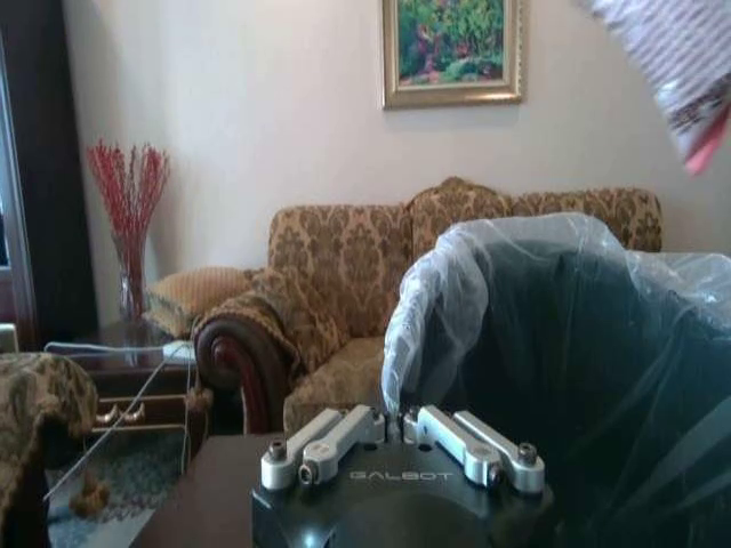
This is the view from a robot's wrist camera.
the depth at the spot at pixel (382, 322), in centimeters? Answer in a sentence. From where the picture was taken, the spot at pixel (382, 322) is about 189.1cm away.
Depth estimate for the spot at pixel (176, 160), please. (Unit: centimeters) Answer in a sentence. The spot at pixel (176, 160) has a depth from the camera of 222.5cm.
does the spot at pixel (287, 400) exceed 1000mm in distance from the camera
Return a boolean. True
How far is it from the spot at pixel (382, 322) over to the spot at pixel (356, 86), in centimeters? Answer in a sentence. Measured point to point, the spot at pixel (382, 322) and the spot at pixel (356, 86) are 107.2cm apart.
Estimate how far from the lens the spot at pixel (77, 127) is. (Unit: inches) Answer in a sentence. In this image, the depth of the spot at pixel (77, 127) is roughly 86.4in.
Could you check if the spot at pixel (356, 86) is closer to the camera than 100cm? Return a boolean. False
